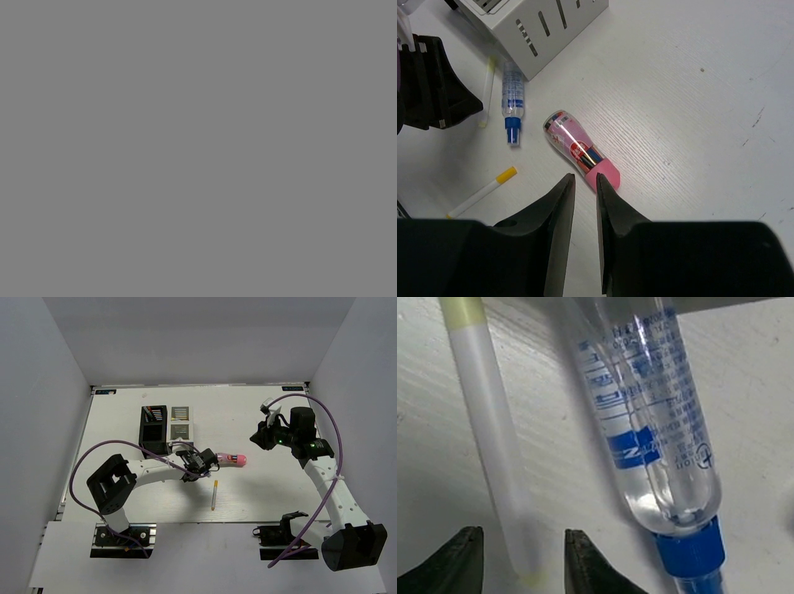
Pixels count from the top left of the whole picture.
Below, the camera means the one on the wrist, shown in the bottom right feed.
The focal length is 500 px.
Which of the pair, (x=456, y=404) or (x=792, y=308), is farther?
(x=792, y=308)

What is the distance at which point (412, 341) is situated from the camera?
6.21 inches

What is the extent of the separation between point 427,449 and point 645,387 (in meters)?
0.075

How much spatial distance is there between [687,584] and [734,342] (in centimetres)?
8.9

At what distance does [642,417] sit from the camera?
0.523ft

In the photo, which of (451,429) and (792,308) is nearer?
(451,429)

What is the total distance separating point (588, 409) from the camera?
17.7 centimetres

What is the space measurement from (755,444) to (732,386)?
0.025m

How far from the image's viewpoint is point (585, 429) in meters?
0.178

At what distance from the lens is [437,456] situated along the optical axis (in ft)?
0.543

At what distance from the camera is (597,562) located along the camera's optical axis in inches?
4.38

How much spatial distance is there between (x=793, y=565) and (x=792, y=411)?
6.4 cm

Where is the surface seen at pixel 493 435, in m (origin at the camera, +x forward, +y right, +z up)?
(0.168, -0.035, 0.003)

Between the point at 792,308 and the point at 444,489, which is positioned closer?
the point at 444,489

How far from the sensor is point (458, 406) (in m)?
0.165

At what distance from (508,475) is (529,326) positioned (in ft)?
0.169

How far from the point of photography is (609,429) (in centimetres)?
16.4

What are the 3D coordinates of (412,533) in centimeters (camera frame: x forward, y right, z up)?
(16.7, -6.5, -3.1)

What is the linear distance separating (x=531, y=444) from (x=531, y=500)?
0.021 meters

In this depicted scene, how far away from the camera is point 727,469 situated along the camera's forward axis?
0.196m

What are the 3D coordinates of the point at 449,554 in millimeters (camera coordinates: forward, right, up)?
(112, -35, -26)
